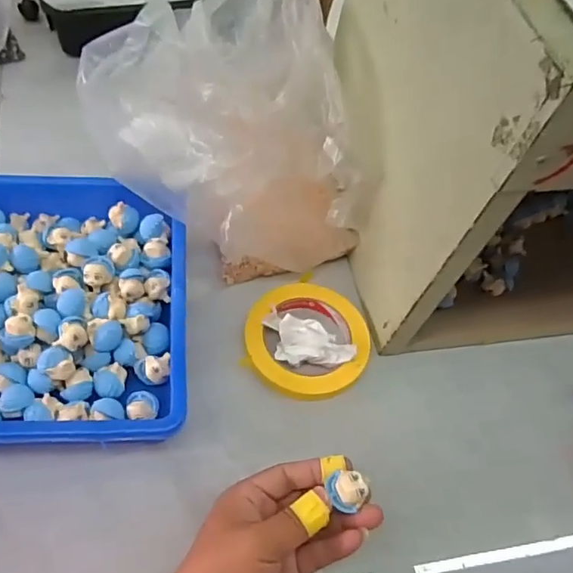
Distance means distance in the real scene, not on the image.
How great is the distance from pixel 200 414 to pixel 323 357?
4.60 inches

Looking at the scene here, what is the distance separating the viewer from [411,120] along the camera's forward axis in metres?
0.42

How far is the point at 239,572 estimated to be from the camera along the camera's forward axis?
11.82 inches

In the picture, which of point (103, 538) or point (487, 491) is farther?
point (487, 491)

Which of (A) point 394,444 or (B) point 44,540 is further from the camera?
(A) point 394,444

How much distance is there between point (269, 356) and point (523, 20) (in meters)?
0.29

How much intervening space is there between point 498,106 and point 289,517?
27.6 centimetres

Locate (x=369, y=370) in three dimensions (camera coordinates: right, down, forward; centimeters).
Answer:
(7.2, 7.5, 47.2)

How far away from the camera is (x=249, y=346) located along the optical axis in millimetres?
462

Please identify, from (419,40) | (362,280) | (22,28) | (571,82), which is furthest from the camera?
(22,28)

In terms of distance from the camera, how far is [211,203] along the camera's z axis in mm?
441

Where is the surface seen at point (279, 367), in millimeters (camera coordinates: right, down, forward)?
(-7, 70, 454)

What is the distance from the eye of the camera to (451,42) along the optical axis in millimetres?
362

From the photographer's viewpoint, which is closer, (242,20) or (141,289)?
(141,289)

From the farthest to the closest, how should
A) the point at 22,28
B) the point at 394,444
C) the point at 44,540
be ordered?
1. the point at 22,28
2. the point at 394,444
3. the point at 44,540

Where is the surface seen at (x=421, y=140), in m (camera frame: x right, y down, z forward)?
(0.097, -0.106, 0.409)

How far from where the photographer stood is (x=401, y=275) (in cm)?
44.8

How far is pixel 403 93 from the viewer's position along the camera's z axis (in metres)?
0.43

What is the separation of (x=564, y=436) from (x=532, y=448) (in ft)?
0.11

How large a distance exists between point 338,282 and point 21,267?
29.8cm

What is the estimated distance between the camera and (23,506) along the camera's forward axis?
1.206 ft

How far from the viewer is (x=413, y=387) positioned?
1.576 ft

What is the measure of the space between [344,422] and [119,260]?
0.24m
